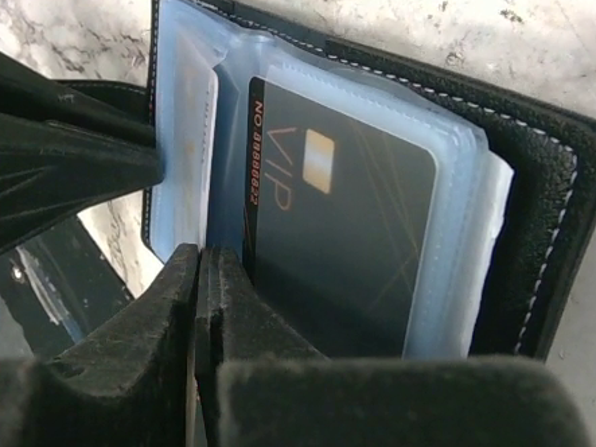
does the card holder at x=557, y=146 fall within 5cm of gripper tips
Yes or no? No
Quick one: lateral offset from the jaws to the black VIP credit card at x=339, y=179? 27mm right
